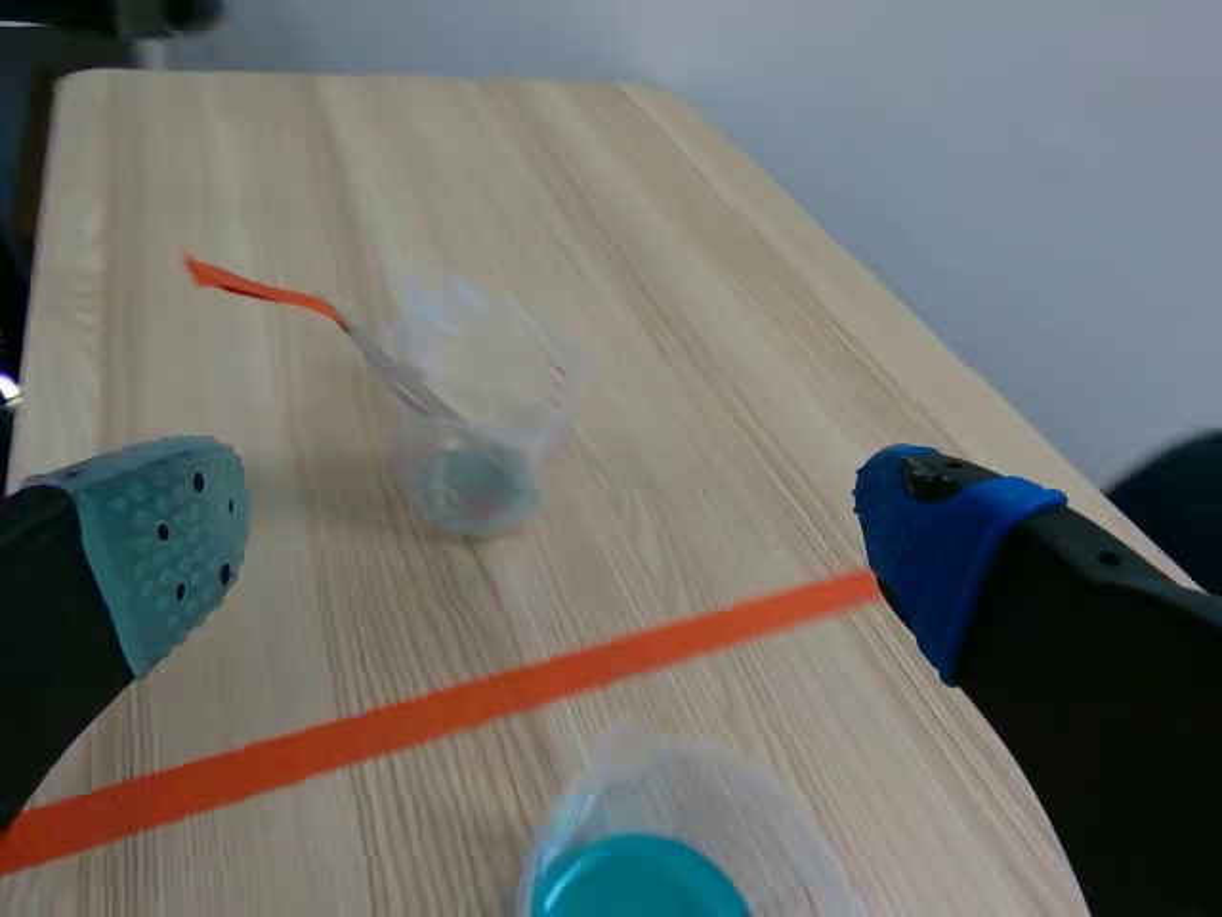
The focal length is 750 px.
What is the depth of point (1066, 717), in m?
0.08
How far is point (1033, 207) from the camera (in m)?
0.85
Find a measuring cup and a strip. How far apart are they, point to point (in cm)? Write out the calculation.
Measuring cup: pixel (493, 362), depth ~ 38.0 cm
Strip: pixel (69, 826), depth ~ 24.9 cm
Offset in the image plane ~ 21.0 cm
Depth offset = 38.0 - 24.9 = 13.1 cm
Total distance = sqrt(offset in the image plane**2 + depth offset**2) = sqrt(21.0**2 + 13.1**2) = 24.8 cm
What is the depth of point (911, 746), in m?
0.33
